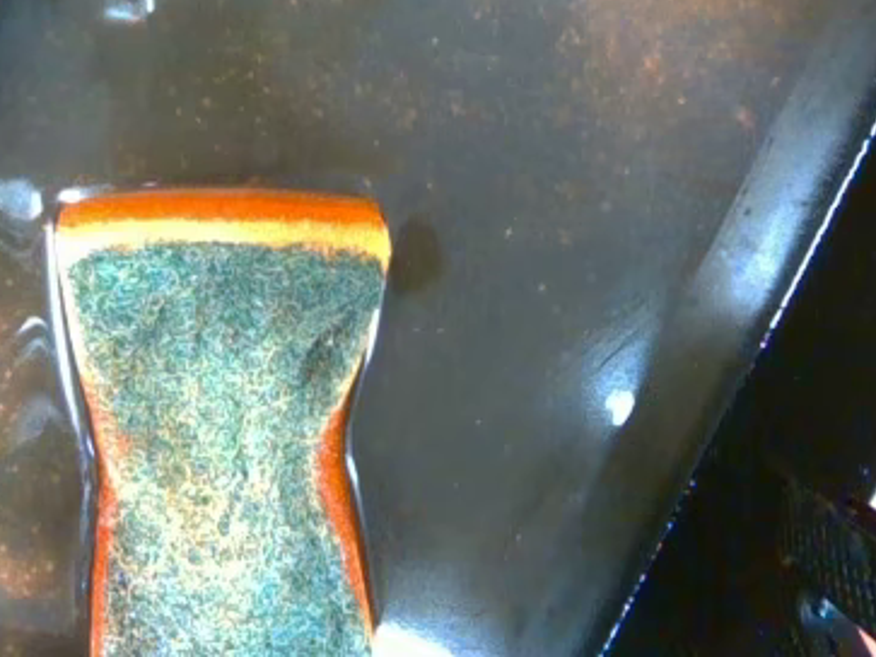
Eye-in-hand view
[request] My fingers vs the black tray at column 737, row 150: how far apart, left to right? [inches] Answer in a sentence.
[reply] The arm's lateral step to align the jaws with the black tray at column 737, row 150 is 3 inches right.
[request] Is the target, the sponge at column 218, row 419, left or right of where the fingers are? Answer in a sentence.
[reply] The sponge at column 218, row 419 lies to the gripper's left.
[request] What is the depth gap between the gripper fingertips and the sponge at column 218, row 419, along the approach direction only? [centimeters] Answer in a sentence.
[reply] The axial distance from the jaws to the sponge at column 218, row 419 is 3 centimeters.
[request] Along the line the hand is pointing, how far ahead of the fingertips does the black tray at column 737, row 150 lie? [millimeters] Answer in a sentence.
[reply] Moving straight along its axis, the tool tip reaches the level of the black tray at column 737, row 150 after 83 millimeters.
